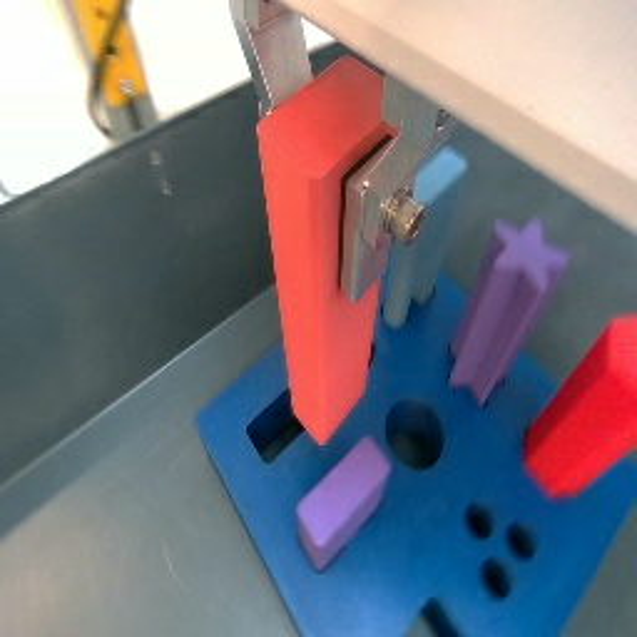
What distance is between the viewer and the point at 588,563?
24.2cm

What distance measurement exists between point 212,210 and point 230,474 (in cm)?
17.2

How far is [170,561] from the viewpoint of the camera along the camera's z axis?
0.289m

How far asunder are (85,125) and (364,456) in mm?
332

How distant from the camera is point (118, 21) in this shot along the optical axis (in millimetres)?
280

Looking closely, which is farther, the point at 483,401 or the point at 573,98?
the point at 483,401

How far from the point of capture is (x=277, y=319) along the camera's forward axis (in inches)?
15.36

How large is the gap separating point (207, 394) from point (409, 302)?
18.8cm

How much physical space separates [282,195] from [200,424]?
0.197 meters

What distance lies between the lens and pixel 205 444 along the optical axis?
0.280m

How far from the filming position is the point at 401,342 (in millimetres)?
318

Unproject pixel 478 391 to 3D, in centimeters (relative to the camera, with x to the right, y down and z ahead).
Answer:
(12.5, 4.1, 28.9)

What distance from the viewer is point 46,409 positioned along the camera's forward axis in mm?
314

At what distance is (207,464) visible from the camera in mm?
324

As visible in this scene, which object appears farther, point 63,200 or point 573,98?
point 63,200

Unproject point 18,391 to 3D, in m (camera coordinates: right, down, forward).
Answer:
(-0.226, 0.043, 0.297)

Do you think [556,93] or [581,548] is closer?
[556,93]

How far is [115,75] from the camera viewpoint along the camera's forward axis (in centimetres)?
30.2

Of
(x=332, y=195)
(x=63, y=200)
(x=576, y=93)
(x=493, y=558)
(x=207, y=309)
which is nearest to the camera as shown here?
(x=576, y=93)

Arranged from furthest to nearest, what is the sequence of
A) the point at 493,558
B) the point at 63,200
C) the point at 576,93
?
the point at 63,200
the point at 493,558
the point at 576,93

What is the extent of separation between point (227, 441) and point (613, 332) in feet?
0.786

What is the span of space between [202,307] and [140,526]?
15.0 cm

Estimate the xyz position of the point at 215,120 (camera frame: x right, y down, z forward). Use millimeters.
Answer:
(-78, -121, 315)
